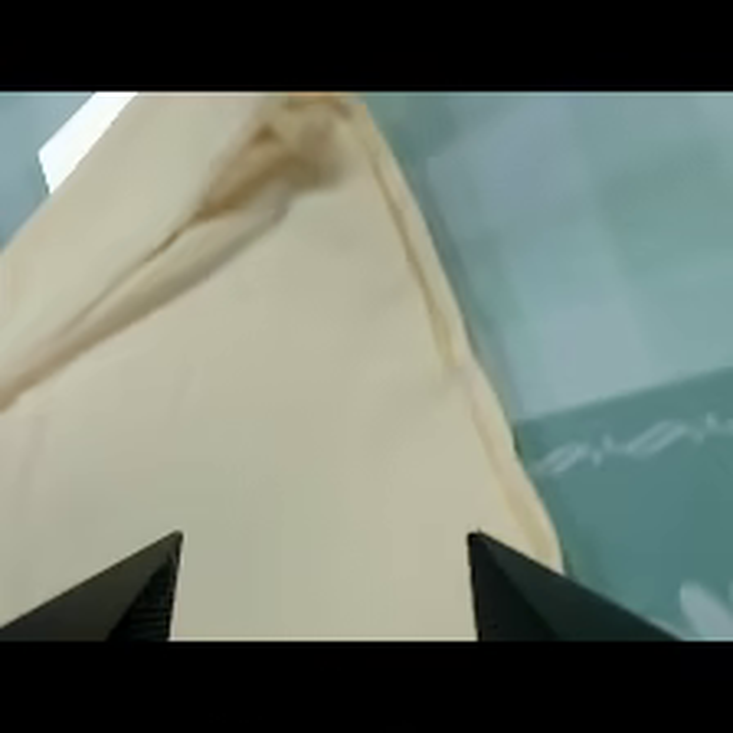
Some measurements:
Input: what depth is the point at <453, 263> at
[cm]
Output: Approx. 31.0 centimetres
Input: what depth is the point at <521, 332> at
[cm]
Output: Approx. 29.9 centimetres
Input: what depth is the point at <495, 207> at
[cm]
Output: Approx. 29.6 centimetres
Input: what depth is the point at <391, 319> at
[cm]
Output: Approx. 33.0 centimetres
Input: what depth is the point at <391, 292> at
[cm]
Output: Approx. 32.8 centimetres
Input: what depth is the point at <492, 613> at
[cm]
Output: Approx. 17.7 centimetres
